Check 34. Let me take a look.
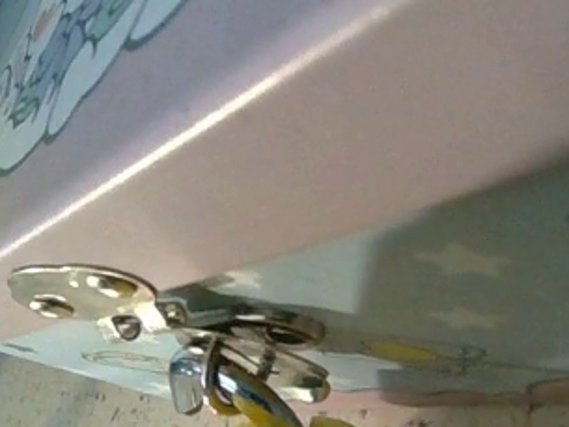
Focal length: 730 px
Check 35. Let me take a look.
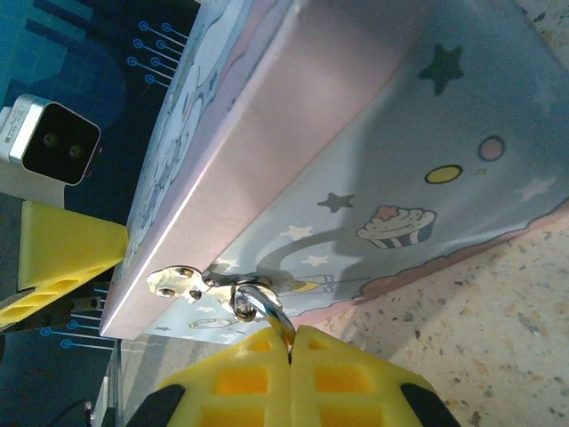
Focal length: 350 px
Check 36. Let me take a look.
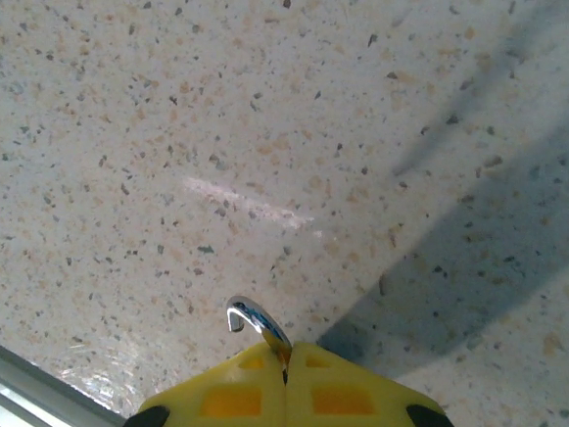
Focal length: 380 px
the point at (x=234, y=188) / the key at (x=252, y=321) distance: 3.8 centimeters
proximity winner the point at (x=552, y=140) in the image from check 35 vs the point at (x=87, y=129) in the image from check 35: the point at (x=552, y=140) in the image from check 35
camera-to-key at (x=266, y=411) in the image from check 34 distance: 8.6 centimeters
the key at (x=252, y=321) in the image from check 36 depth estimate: 9.2 centimeters
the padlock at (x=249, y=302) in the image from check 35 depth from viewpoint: 9.4 centimeters
